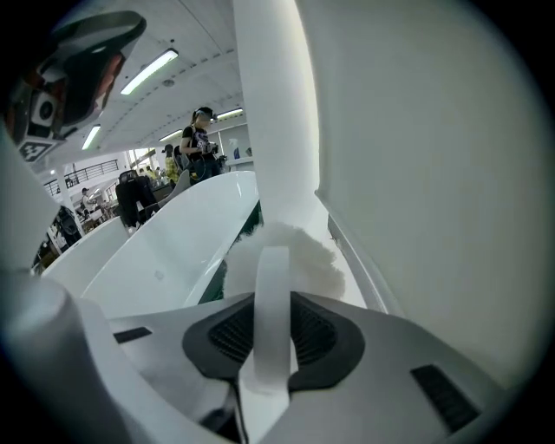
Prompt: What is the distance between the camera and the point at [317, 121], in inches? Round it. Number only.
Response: 10

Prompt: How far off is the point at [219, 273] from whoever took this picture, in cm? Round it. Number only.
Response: 28

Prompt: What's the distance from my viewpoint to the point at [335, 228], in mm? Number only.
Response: 464

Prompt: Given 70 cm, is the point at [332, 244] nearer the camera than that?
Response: Yes.

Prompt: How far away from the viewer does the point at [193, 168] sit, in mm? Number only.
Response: 1308

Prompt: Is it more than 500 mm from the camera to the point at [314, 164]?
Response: No.

